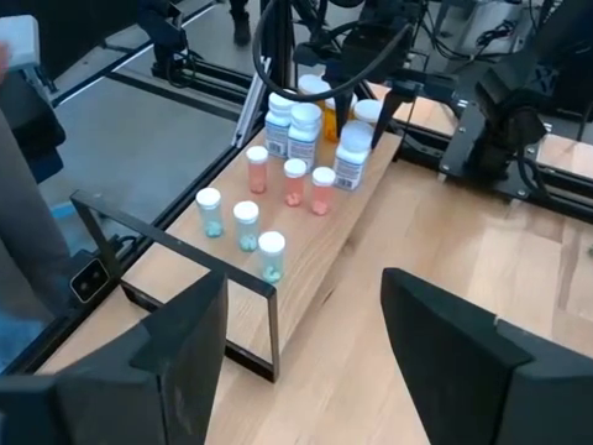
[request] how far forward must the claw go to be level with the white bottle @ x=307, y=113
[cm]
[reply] 42.8
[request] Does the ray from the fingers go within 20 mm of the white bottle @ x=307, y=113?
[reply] No.
